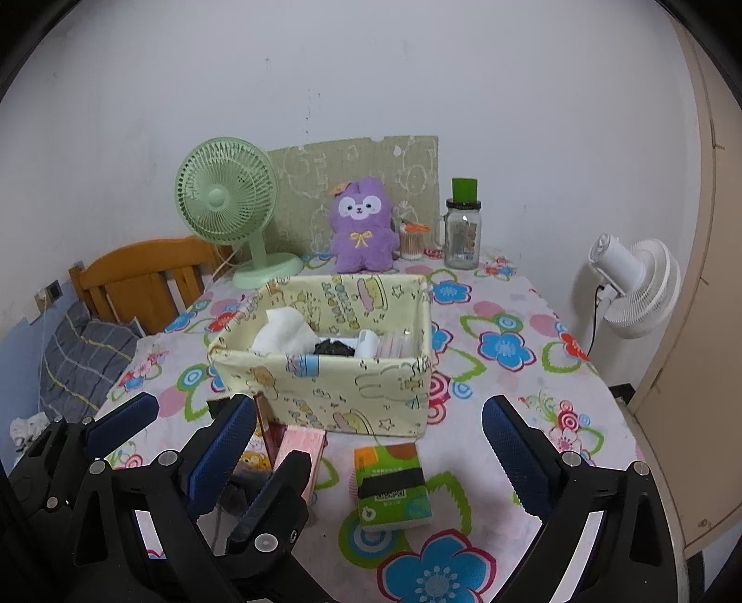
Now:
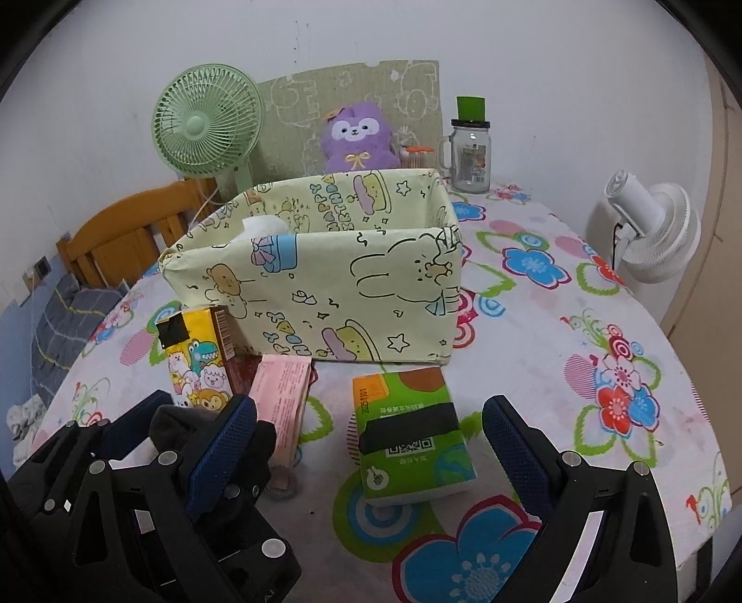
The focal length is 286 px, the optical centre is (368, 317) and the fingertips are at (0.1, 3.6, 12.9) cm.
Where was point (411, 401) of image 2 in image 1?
[393, 465]
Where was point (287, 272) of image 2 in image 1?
[311, 378]
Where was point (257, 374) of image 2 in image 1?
[284, 439]
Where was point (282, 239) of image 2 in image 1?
[308, 359]
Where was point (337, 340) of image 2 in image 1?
[343, 420]
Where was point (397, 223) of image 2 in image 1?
[392, 319]
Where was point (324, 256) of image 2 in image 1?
[338, 373]
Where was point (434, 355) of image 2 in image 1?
[412, 432]
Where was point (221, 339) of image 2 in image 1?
[260, 418]
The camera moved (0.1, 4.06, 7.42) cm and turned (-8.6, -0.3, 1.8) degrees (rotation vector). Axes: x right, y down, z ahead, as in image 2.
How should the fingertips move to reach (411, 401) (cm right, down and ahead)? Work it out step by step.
In image 1: (393, 465)
Lens distortion: too large to triangulate
Estimated depth ~ 14.5 cm
Right of the camera = (x - centre x) * depth / focal length = (411 - 368) * 14.5 / 286 = 2.2 cm
Down from the camera = (y - centre y) * depth / focal length = (401 - 317) * 14.5 / 286 = 4.3 cm
Offset = (right, down, depth) - fingertips = (2.2, 4.3, 14.5) - (0.1, 3.6, 12.9) = (2.1, 0.7, 1.6) cm
Would closing now pinch that exact spot? maybe
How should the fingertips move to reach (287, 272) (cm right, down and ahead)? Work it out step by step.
In image 1: (311, 378)
Lens distortion: small
Without the rotation = (311, 378) rotated by (8.6, 0.3, -1.8) degrees = (315, 336)
Parallax in y = 336 - 272 = 64 px
Pixels from centre = 336 - 317 = 19 px
Depth = (focal length * move down - pixels from centre * move ahead) / parallax = (286 * 4.06 - 19 * 7.42) / 64 = (1161.16 - 140.98) / 64 = 1020.18 / 64 = 15.9 cm
Right of the camera ~ -4.7 cm
Down from the camera ~ -2.6 cm
Offset = (right, down, depth) - fingertips = (-4.7, -2.6, 15.9) - (0.1, 3.6, 12.9) = (-4.8, -6.2, 3.0) cm
Would closing now pinch that exact spot? no
